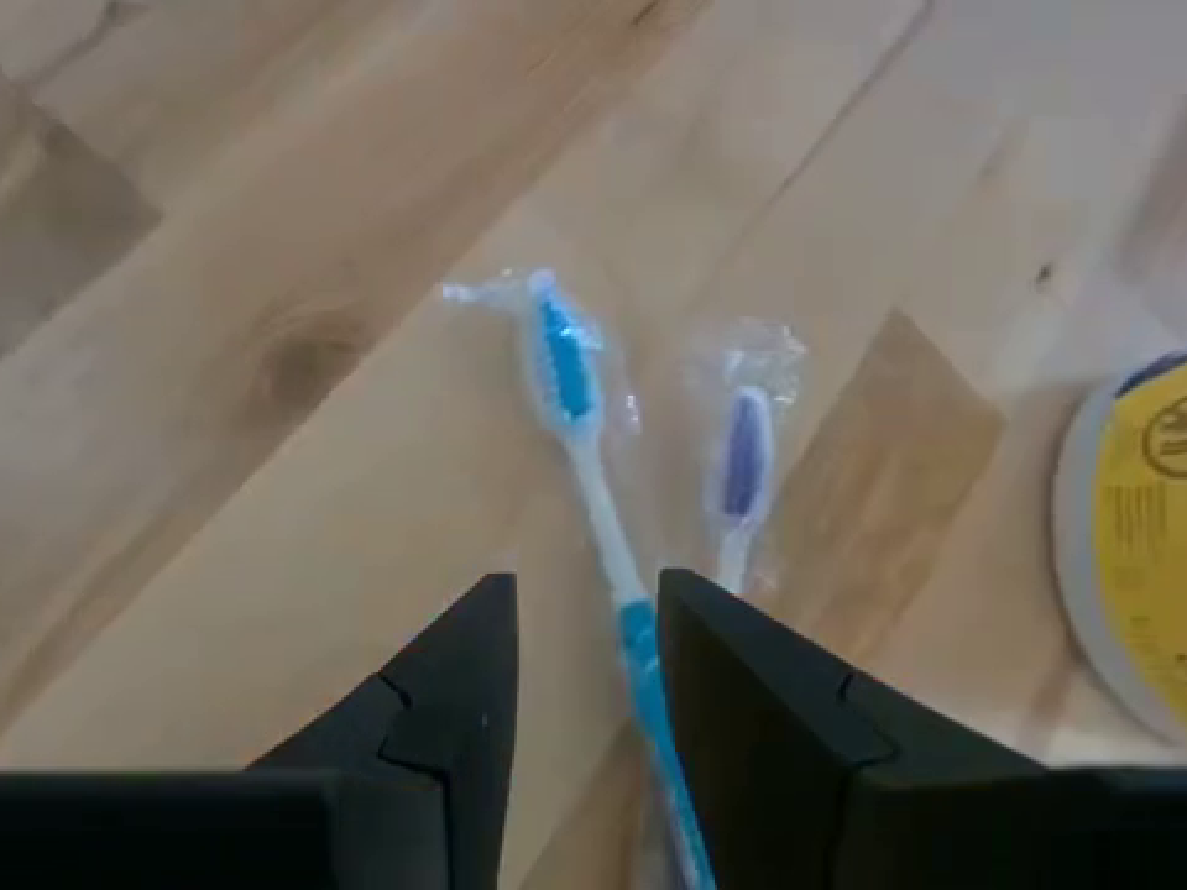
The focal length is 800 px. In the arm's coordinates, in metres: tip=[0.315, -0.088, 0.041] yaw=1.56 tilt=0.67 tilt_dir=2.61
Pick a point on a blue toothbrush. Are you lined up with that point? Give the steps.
Blue toothbrush: pixel (557, 334)
Going straight down, the gripper lands at: (481, 604)
Offset right in the picture: about 0.013 m
Offset up in the picture: about 0.054 m
Picture right, in the arm's axes = (cos(yaw), sin(yaw)) = (cos(1.56), sin(1.56)) = (0.011, 1.000)
Picture up, in the arm's axes = (-sin(yaw), cos(yaw)) = (-1.000, 0.011)
Move = offset right * picture right + offset up * picture up = 0.013 * (0.011, 1.000) + 0.054 * (-1.000, 0.011) = (-0.054, 0.014) m
Target = tip + move = (0.315, -0.088) + (-0.054, 0.014) = (0.261, -0.074) m
Distance to move = sqrt((-0.054)^2 + 0.014^2) = 0.056 m
Lined up (within 0.02 m)? 0.056 >= 0.02, so no
